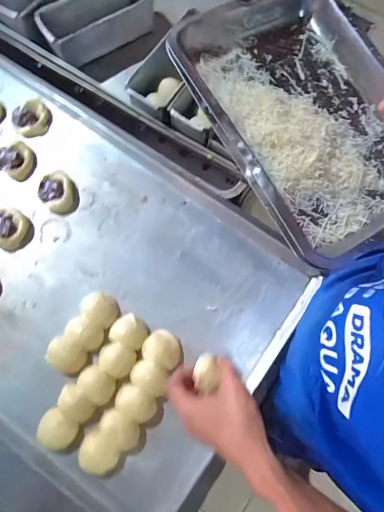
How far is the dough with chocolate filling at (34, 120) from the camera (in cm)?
58.6
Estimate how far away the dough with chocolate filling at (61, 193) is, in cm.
55.4
